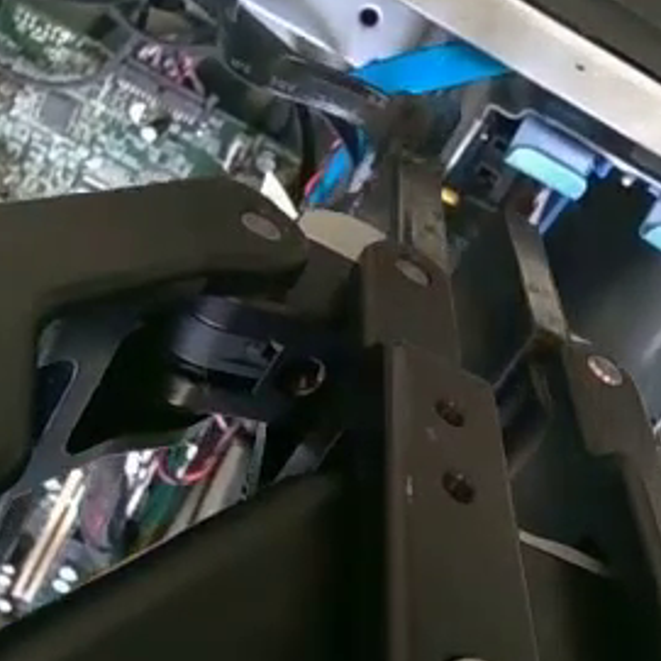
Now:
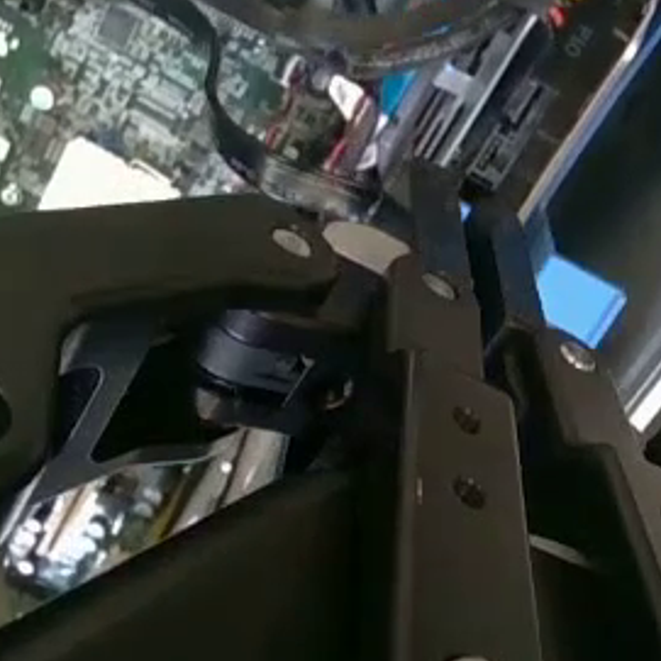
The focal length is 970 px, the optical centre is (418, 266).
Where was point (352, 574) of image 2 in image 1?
on the gripper
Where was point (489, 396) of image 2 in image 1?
on the gripper
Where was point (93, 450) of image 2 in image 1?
on the gripper
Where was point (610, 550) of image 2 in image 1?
on the gripper
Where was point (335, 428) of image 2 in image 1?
on the gripper
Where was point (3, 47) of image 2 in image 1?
out of view
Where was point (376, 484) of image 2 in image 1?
on the gripper
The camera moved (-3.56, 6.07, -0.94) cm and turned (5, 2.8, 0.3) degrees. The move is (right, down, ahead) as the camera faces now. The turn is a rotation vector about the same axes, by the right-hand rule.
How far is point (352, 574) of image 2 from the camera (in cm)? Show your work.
Match in image 1: it moves with the camera, so can't triangulate
Depth ≈ 8.0 cm
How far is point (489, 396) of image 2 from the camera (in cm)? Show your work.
Match in image 1: it moves with the camera, so can't triangulate
Depth ≈ 10.1 cm
